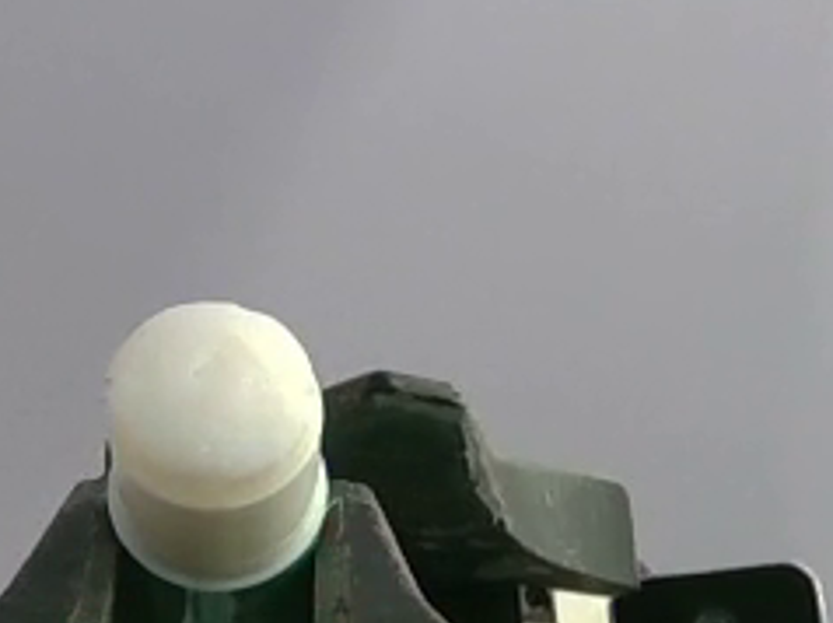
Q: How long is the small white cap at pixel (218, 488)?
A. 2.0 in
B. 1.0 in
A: B.
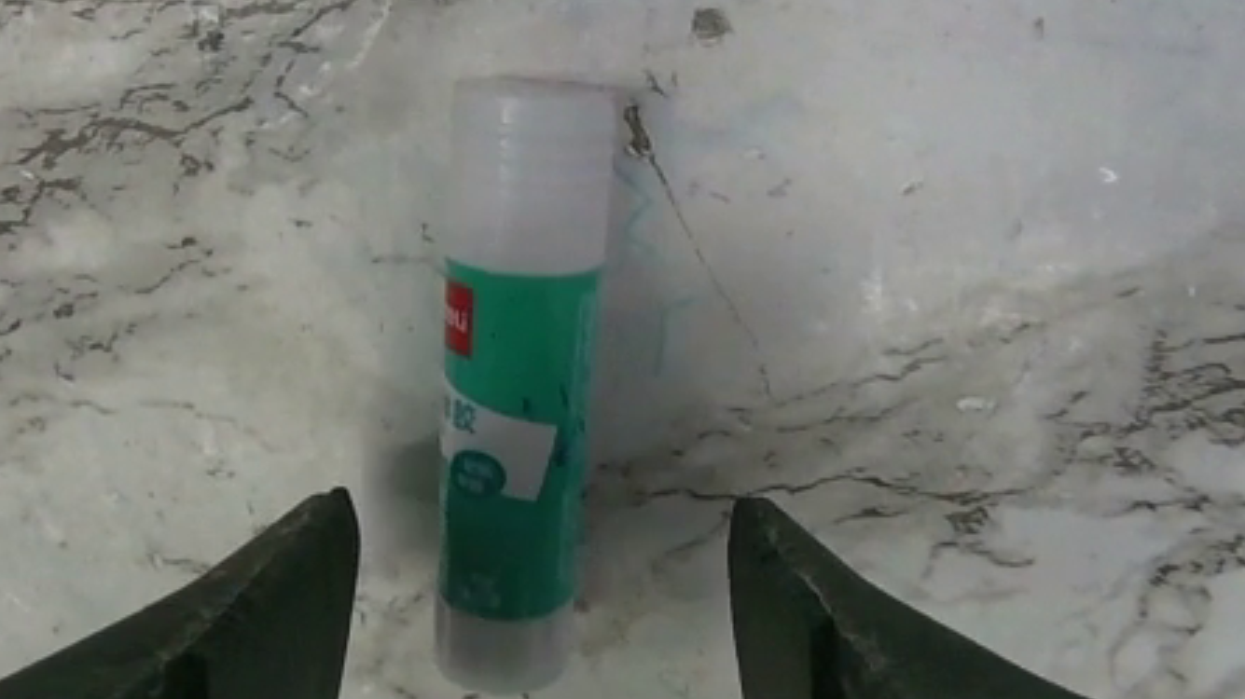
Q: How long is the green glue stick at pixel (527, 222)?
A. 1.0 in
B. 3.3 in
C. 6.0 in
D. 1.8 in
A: B.
